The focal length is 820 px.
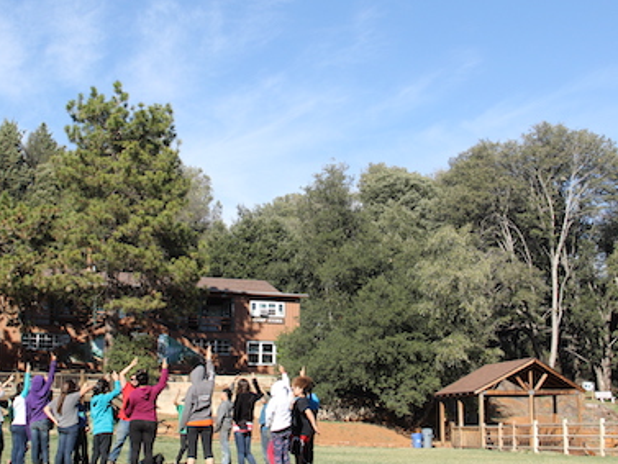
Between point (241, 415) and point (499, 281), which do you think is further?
point (499, 281)

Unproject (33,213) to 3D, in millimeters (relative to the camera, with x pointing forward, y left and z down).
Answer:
(38338, 12964, -851)

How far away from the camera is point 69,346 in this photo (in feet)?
147

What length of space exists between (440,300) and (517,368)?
13170 millimetres

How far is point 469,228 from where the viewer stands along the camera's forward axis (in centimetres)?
5227

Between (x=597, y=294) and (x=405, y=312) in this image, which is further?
(x=597, y=294)

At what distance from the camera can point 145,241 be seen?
39.4m

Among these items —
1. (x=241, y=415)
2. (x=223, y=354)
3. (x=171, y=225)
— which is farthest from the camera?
(x=223, y=354)

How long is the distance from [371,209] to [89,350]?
29734mm

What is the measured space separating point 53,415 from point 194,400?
7.45 ft

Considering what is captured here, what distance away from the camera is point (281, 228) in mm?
69682

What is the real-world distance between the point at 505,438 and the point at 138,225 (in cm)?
1950

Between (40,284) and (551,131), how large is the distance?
34.9 meters

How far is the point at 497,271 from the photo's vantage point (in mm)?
49894

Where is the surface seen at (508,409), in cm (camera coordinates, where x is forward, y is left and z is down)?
(4463, -1086, 961)

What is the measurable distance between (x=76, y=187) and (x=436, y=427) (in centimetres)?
2285

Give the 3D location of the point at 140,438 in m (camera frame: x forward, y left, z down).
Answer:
(11.23, 2.31, 2.83)

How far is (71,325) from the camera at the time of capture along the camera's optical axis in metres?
46.8

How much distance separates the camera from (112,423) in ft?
38.0

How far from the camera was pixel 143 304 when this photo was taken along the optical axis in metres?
38.8

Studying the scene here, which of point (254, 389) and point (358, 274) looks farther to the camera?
point (358, 274)

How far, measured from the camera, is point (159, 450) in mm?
21929

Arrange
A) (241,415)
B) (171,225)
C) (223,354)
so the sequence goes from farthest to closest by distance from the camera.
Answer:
(223,354) → (171,225) → (241,415)
